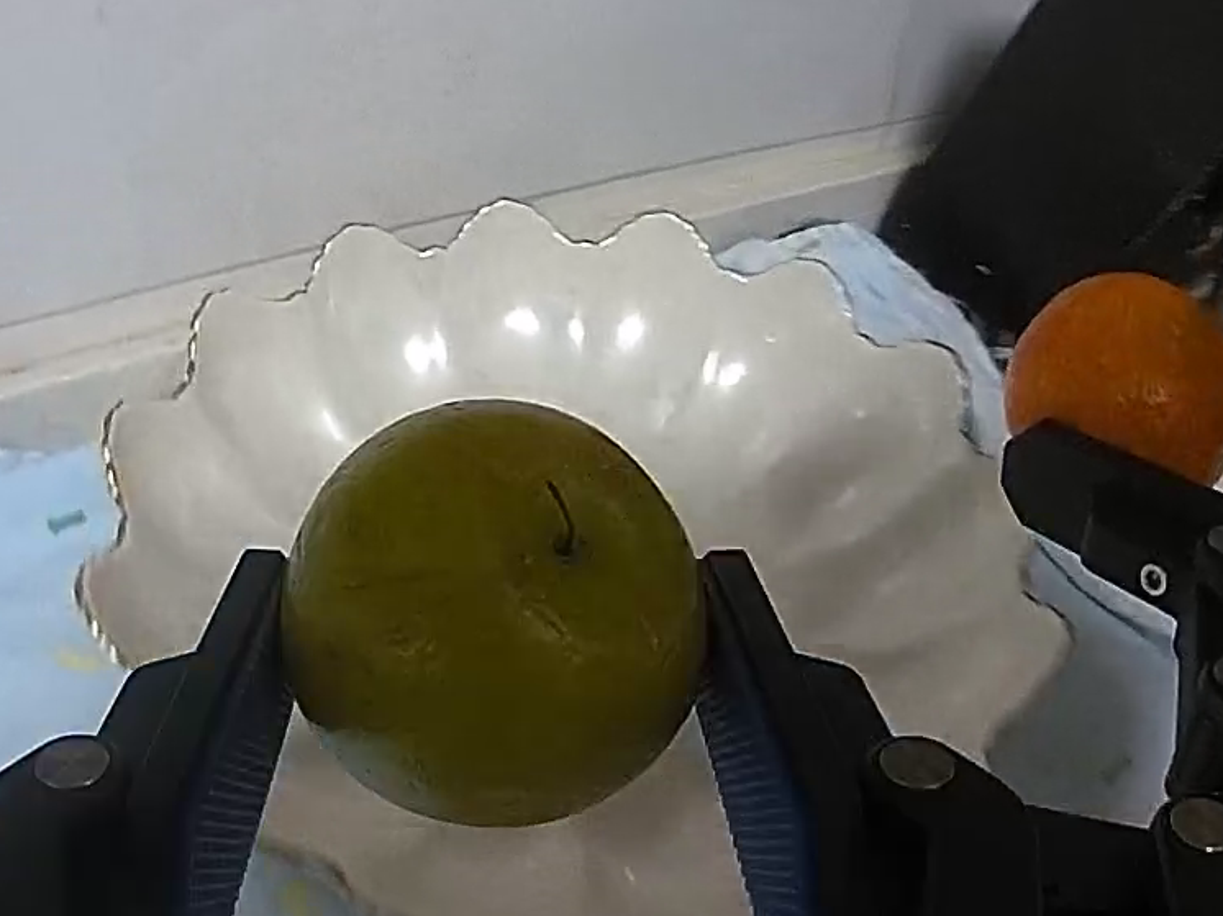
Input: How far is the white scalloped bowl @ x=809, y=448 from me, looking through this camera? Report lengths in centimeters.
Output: Roughly 35 cm.
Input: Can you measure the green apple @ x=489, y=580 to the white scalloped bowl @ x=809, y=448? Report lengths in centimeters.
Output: It comes to 28 cm.
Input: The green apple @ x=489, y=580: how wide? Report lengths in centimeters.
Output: Somewhere near 4 cm.
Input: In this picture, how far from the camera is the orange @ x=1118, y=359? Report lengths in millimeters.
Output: Close to 139 mm.
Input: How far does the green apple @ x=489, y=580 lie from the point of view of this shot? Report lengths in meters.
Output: I'd estimate 0.09 m.
